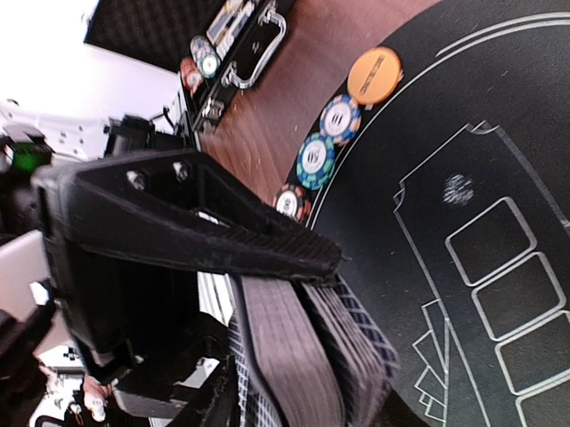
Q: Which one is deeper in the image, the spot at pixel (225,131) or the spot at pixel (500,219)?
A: the spot at pixel (225,131)
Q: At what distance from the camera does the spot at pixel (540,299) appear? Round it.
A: 5 inches
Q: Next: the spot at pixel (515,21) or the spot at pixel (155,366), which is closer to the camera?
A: the spot at pixel (155,366)
